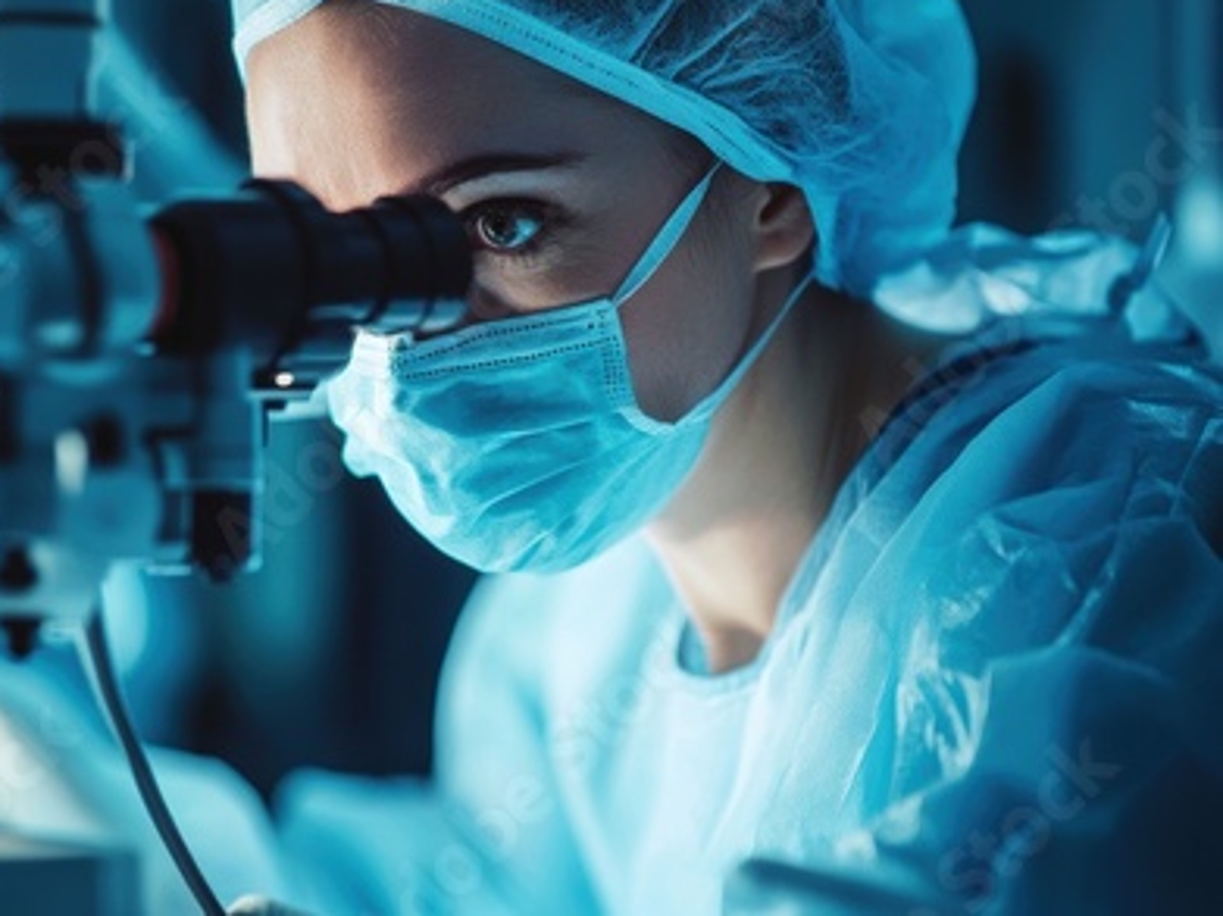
1. Need depth of the blue face mask @ [523, 429] from the camera.
A: 83.1 centimeters
B: 149.1 centimeters
C: 46.3 centimeters
D: 25.8 centimeters
A
